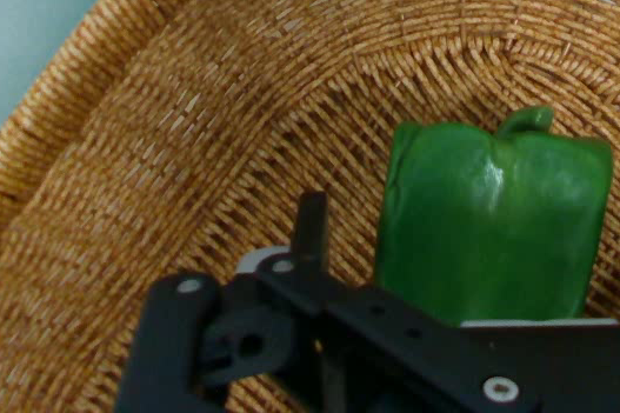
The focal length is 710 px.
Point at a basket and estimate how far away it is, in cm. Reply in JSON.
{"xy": [224, 82], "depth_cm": 24.5}
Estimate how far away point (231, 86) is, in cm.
24.7
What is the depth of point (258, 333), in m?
0.129
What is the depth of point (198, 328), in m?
0.118
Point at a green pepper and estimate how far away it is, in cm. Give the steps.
Location: (495, 219)
Edge pixels: (384, 197), (601, 232)
Span in pixels = √((601 - 384)² + (232 - 197)²) = 220 px
Real span ≈ 5.7 cm
Depth = focal length × real span / span in pixels = 710 × 5.7 / 220 = 18.4 cm
